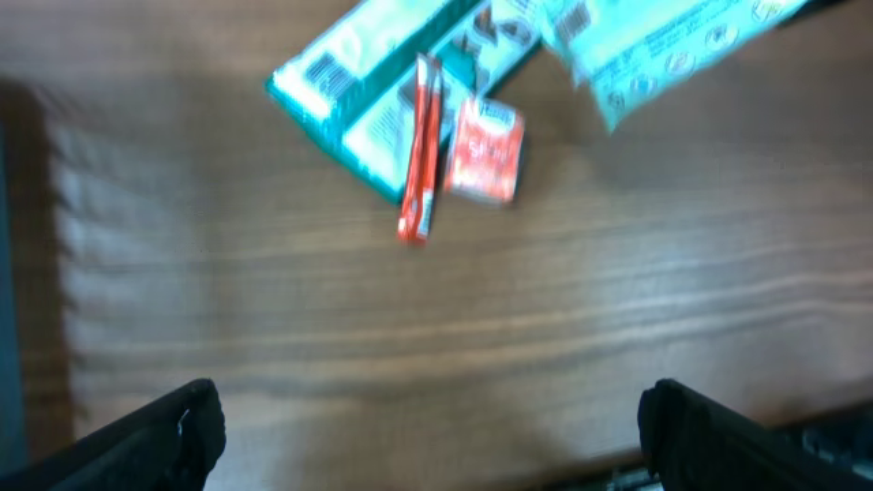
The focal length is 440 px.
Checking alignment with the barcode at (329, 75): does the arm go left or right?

Relative to the gripper, the barcode at (329, 75) is on the left.

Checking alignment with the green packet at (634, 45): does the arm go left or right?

Relative to the gripper, the green packet at (634, 45) is on the right.

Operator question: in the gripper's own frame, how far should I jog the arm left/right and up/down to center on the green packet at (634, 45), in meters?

The sideways and vertical offset from the gripper's axis to the green packet at (634, 45) is 0.104 m to the right and 0.065 m up.

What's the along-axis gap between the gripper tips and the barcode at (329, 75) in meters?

Moving straight along its axis, the tool tip reaches the level of the barcode at (329, 75) after 0.300 m.

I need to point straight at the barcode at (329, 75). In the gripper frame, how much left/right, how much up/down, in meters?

Aligning the claw with the barcode at (329, 75) in the gripper's frame takes 0.085 m to the left and 0.040 m up.

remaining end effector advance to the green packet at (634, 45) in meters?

Measured along the approach axis, the fingertips are short of the green packet at (634, 45) by 0.184 m.

